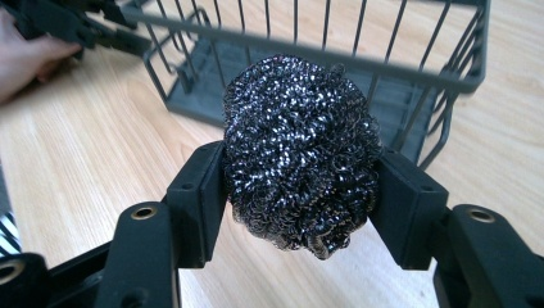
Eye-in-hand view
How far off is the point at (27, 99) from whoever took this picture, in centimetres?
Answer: Roughly 30.5 cm
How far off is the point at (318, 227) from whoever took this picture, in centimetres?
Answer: Roughly 8.0 cm
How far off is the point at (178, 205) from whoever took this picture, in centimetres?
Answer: Roughly 7.1 cm
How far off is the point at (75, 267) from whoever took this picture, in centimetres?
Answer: Roughly 6.4 cm
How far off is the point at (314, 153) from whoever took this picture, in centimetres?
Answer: Roughly 8.0 cm
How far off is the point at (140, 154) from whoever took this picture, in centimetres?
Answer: Roughly 24.9 cm
